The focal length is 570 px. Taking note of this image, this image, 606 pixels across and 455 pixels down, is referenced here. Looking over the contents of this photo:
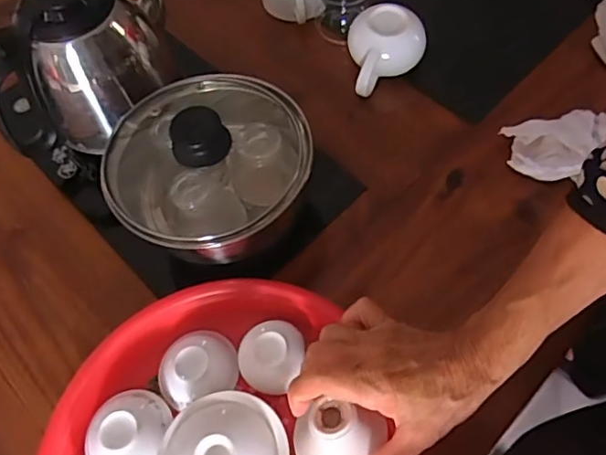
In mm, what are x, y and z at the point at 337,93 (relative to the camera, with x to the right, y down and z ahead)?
(36, -137, 571)

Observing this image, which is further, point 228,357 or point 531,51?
point 531,51

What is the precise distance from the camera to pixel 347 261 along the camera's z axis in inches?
19.29

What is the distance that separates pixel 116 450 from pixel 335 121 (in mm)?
336

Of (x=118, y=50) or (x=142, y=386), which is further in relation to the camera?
(x=118, y=50)

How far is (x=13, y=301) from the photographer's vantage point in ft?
1.682

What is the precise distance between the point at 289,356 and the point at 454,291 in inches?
5.97

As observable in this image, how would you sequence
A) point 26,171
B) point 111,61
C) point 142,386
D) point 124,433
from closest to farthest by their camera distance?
point 124,433, point 142,386, point 111,61, point 26,171

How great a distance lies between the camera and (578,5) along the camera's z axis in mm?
612

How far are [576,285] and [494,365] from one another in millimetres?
73

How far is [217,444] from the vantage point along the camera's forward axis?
371mm

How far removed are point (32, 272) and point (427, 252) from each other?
0.347 m

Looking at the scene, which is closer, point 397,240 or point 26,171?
point 397,240

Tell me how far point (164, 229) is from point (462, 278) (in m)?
0.258

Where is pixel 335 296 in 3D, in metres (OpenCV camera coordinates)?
(0.029, 0.058, 0.479)

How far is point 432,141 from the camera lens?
543 millimetres

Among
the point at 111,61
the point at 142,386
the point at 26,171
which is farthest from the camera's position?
the point at 26,171

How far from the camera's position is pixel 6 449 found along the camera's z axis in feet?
1.486

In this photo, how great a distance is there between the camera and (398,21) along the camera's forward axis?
543mm

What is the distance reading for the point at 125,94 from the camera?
51.2 cm

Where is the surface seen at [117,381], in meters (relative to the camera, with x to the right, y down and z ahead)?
(-0.139, 0.116, 0.449)

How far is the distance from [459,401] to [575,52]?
416 millimetres

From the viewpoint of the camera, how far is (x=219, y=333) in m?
0.469
